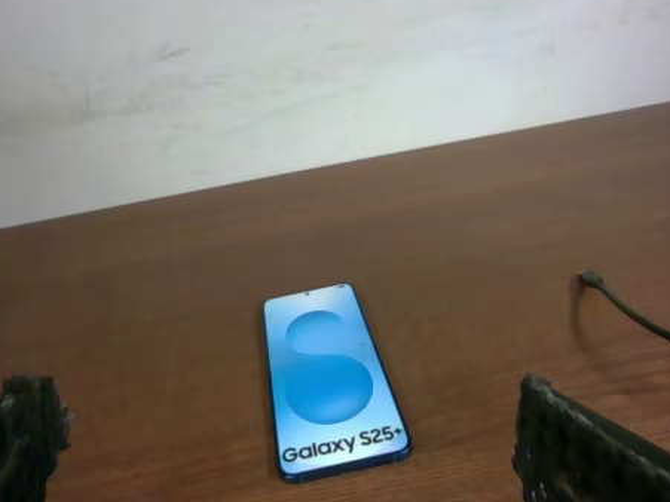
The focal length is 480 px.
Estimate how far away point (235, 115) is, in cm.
58.3
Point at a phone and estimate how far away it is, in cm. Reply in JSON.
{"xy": [342, 434], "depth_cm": 27.4}
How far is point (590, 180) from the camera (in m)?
0.494
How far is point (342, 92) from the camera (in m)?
0.585
